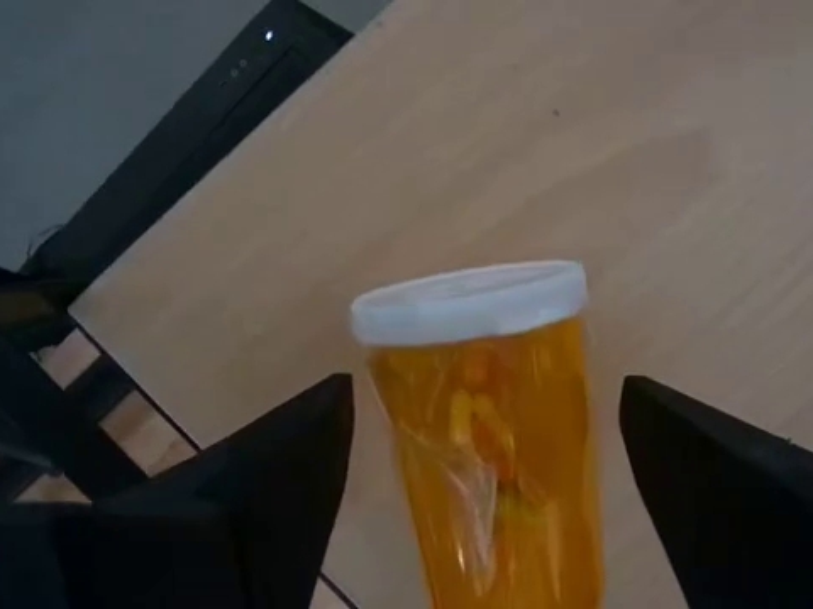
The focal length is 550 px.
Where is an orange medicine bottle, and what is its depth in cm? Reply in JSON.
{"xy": [486, 457], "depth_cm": 11.0}
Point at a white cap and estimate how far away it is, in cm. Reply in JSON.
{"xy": [470, 305], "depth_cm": 10.6}
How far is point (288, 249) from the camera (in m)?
0.124
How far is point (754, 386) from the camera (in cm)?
13.2
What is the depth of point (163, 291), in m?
0.123
